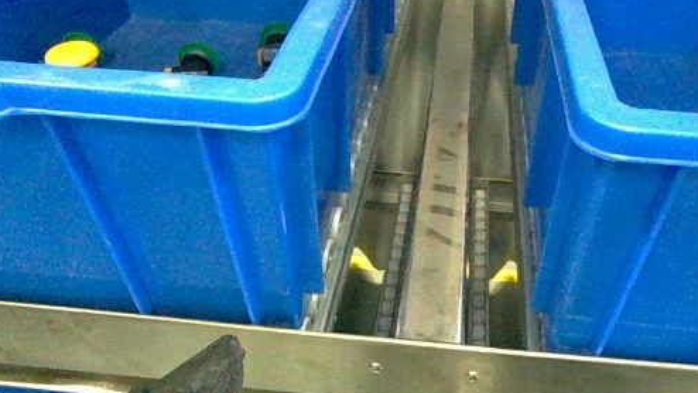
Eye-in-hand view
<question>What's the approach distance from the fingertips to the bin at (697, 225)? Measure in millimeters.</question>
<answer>134 mm</answer>
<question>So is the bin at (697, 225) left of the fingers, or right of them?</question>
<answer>right</answer>
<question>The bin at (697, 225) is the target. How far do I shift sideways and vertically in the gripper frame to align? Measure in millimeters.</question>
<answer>111 mm right and 46 mm down</answer>
